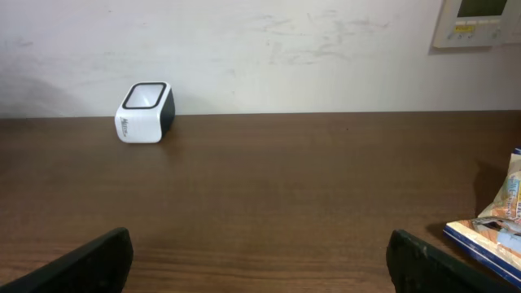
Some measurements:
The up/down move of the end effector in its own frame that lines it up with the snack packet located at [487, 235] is 12.0 cm down.
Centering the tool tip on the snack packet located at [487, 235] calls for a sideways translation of 22.9 cm right.
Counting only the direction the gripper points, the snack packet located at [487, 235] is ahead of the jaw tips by 13.1 cm.
